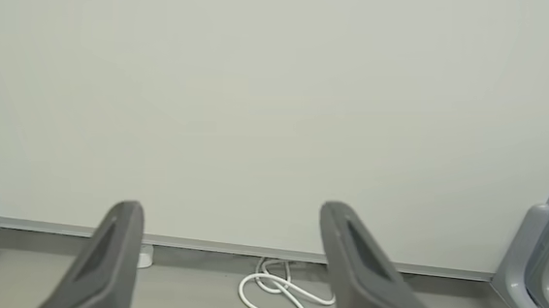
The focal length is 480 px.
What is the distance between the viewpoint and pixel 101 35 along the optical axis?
0.656 m

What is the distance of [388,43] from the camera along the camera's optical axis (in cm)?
70.0

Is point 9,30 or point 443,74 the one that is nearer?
point 9,30

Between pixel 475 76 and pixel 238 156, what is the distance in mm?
380

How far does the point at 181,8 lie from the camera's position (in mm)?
652

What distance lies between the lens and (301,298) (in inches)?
33.59

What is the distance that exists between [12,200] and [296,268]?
530 millimetres

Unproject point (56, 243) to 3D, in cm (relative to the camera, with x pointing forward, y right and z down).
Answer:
(85.1, -40.5, 16.7)

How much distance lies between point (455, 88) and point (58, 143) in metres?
0.615

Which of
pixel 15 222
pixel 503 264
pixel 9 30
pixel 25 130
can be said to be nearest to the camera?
pixel 9 30

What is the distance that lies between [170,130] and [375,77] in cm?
32.0

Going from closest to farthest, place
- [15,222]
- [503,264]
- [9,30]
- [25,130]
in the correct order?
[9,30], [25,130], [15,222], [503,264]

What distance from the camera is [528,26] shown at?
2.327 ft

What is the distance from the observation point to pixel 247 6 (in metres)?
0.659

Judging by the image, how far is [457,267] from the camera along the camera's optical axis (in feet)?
2.956

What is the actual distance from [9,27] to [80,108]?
144mm

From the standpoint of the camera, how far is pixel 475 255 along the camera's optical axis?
89.2cm

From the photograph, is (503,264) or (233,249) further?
(503,264)

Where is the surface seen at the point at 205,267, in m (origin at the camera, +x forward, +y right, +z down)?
(0.876, -0.130, 0.214)

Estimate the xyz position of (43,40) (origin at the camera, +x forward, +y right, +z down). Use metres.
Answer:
(0.651, -0.322, -0.160)

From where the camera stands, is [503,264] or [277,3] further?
[503,264]

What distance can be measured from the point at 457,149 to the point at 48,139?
64.9cm

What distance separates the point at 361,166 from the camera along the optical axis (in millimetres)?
783
